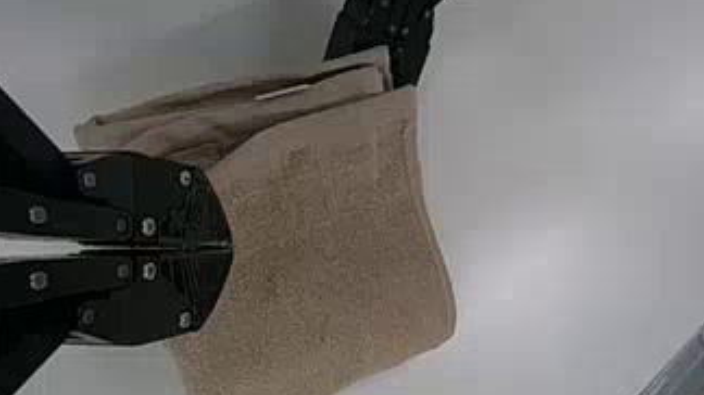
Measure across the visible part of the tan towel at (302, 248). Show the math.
Real span ≈ 17.7 cm
Edges: (239, 98), (357, 378)
Span in pixels = √((357 − 239)² + (378 − 98)²) = 304 px
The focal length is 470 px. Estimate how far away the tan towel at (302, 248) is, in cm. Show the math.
Distance = focal length × real span / span in pixels = 470 × 17.7 / 304 = 27.4 cm
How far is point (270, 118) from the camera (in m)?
0.241
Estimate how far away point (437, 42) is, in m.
0.339
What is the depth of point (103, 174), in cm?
13.8
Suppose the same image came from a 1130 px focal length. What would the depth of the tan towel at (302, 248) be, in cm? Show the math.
Distance = focal length × real span / span in pixels = 1130 × 17.7 / 304 = 65.8 cm
